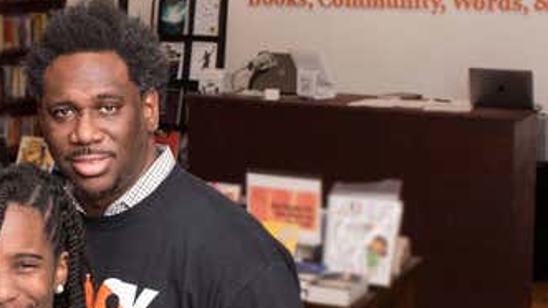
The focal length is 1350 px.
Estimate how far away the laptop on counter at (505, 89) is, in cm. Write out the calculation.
Edge pixels: (468, 87), (534, 91)
True span ≈ 34.8 cm
Apparent span = √((534 - 468)² + (91 - 87)²) = 66 px
Depth = focal length × true span / apparent span = 1350 × 34.8 / 66 = 711.8 cm
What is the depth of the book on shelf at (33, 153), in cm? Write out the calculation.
Edge pixels: (17, 152), (54, 163)
True span ≈ 13.5 cm
Apparent span = √((54 - 17)² + (163 - 152)²) = 39 px
Depth = focal length × true span / apparent span = 1350 × 13.5 / 39 = 467.3 cm
